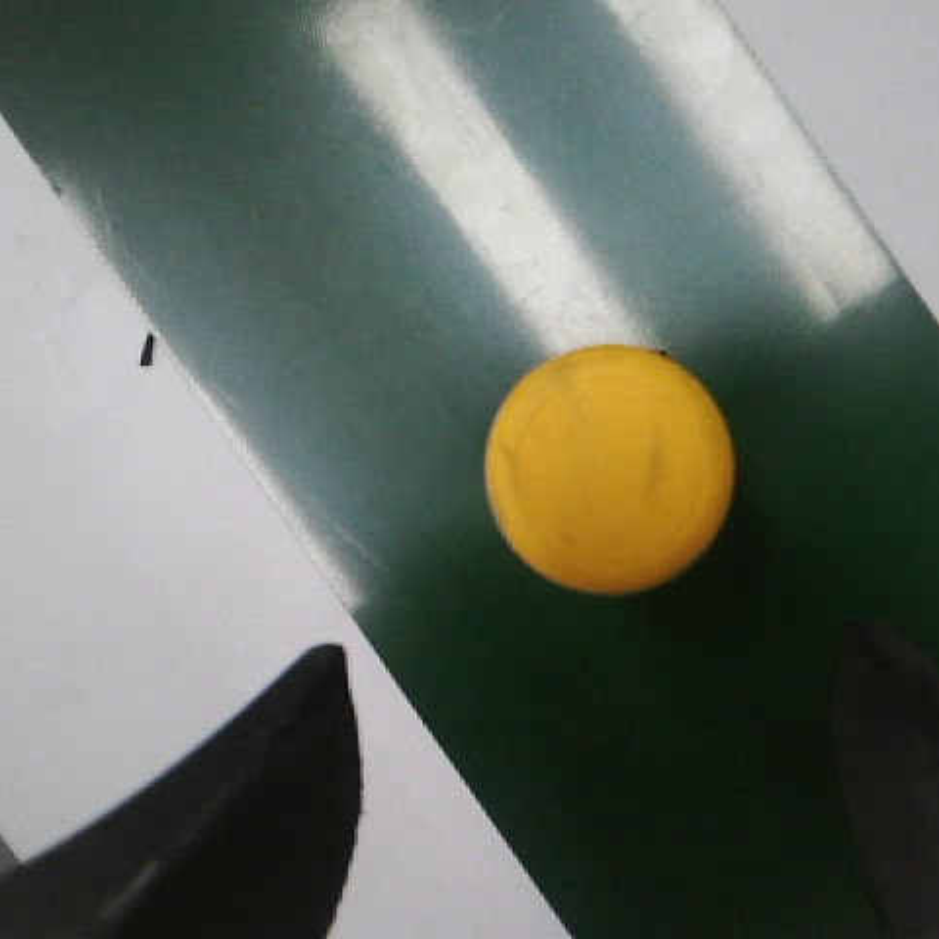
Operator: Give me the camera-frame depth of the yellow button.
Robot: 130 mm
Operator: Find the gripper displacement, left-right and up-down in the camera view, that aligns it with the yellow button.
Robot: 0 mm to the left and 24 mm up
